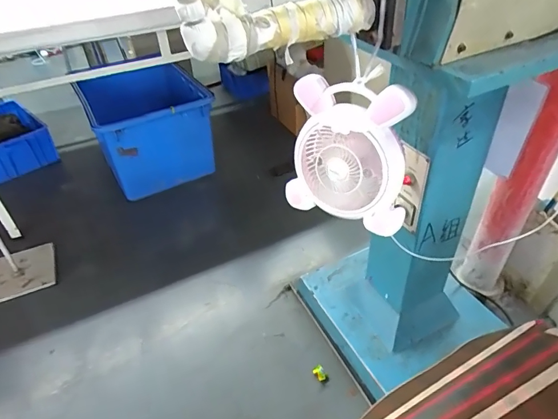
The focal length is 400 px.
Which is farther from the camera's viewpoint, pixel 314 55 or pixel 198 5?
pixel 314 55

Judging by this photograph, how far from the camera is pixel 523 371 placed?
1.768 ft

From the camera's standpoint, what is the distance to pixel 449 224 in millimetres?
1018

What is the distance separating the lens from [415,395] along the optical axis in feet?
1.820

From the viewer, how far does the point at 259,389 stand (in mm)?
1229

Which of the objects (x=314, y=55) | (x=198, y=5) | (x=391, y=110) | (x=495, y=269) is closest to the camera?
(x=198, y=5)

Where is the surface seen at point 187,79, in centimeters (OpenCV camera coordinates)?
(-42.4, -60.1, 185.8)

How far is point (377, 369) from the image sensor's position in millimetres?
1189

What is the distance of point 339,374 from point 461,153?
0.743 m

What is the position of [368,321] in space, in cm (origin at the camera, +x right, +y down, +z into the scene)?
(27.9, 34.6, 124.5)

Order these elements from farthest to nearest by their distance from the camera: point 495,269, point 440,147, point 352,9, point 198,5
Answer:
point 495,269 > point 440,147 > point 352,9 > point 198,5

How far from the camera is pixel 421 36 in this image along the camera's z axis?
2.059 feet

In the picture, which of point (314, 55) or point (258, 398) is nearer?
point (258, 398)

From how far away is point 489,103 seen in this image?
2.619ft

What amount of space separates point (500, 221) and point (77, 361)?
4.638 feet

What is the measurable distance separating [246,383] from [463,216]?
0.806m

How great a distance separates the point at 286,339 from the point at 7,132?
6.719ft

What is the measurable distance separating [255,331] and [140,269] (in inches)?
31.09

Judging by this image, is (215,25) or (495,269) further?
(495,269)

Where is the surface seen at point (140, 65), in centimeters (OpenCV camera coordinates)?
(-56.0, -58.0, 162.4)

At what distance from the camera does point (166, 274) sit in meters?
1.841

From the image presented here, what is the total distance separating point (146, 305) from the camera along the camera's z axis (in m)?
1.479

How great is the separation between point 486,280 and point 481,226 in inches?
8.72
